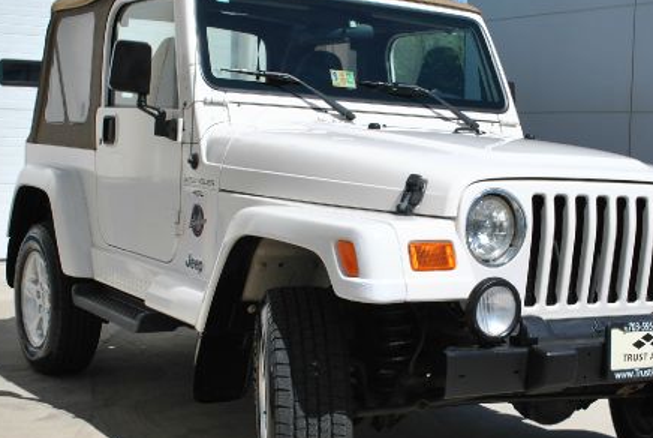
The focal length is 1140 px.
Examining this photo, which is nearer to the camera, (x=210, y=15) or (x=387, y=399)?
(x=387, y=399)

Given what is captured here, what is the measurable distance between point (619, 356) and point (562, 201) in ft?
1.84

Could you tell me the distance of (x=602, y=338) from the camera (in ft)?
12.5

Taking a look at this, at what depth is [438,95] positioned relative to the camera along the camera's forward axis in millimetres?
5354

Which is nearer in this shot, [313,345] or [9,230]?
[313,345]

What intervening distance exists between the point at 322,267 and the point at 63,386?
252cm

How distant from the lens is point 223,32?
5.10 meters

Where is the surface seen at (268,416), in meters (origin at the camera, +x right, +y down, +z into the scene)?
(-0.20, 0.68, 3.95)

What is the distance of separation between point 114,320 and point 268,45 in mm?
1451

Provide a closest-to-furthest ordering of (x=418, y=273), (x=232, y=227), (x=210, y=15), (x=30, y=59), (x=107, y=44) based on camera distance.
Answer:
(x=418, y=273)
(x=232, y=227)
(x=210, y=15)
(x=107, y=44)
(x=30, y=59)

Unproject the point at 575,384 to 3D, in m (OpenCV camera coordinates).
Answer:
(0.83, 0.55, 3.77)

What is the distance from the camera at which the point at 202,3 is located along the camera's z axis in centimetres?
510

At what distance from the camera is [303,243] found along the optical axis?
380cm

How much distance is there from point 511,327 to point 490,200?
0.44 m

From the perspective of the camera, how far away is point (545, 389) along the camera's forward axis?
12.2 ft

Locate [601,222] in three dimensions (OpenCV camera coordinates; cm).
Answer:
(97, 1, 399)

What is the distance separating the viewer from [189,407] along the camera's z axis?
233 inches

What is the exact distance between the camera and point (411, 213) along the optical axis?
149 inches

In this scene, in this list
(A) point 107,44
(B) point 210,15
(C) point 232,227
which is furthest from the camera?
(A) point 107,44

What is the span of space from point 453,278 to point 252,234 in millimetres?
859

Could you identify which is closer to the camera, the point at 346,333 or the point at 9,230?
the point at 346,333

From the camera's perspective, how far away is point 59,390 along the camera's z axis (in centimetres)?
621

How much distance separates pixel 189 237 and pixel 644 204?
6.34ft
